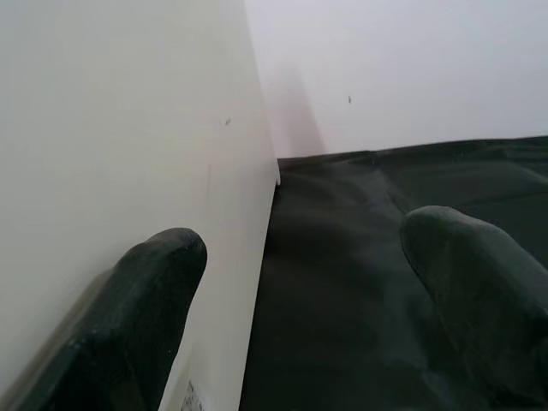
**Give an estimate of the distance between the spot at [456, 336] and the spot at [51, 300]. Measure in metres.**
0.088 m

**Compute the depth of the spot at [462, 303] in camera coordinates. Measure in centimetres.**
It's 7.3 cm away.

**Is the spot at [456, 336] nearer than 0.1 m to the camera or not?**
yes

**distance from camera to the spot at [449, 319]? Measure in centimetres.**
8.0 cm or so.

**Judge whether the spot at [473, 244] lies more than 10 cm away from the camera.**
no

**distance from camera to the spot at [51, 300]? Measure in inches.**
Around 2.8 in.

